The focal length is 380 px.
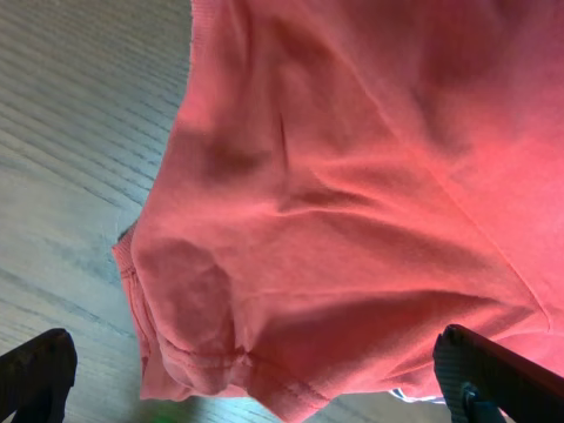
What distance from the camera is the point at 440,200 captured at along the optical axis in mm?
178

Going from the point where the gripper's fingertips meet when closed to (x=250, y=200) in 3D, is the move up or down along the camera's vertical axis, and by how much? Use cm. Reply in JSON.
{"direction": "up", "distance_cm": 3.9}

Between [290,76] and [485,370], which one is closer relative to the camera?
[485,370]

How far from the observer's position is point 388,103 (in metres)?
0.164

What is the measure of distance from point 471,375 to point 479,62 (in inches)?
5.06

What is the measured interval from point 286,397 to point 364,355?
1.93 inches

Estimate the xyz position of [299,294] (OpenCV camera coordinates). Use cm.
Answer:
(0.8, 4.3, 19.9)

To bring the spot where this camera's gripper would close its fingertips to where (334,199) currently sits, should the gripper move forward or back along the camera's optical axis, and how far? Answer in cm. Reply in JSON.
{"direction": "forward", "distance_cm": 8.4}

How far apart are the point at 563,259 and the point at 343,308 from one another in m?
0.106

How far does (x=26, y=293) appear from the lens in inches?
8.37

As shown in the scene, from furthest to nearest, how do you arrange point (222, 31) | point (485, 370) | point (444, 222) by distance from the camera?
1. point (444, 222)
2. point (222, 31)
3. point (485, 370)

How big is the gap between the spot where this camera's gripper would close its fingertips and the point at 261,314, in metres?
0.111

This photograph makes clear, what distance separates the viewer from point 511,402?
72mm

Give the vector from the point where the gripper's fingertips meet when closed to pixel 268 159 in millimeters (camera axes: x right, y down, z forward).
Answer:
(1, -58, 78)

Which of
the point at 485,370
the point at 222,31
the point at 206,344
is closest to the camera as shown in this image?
the point at 485,370

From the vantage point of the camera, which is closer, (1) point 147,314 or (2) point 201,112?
(2) point 201,112

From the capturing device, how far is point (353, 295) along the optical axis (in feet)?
0.657

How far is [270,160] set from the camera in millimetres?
173

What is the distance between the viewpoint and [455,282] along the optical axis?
192mm

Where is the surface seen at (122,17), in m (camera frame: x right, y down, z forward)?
(-0.070, -0.086, 0.163)

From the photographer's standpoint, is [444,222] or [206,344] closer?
[444,222]

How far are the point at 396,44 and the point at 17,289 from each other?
23.9 cm

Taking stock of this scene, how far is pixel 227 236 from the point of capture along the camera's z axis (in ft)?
0.612

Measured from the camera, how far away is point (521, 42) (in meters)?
0.157

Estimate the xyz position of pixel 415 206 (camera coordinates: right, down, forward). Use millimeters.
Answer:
(61, -2, 179)

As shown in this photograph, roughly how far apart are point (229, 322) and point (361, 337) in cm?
7.0

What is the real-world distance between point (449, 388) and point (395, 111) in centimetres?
11.2
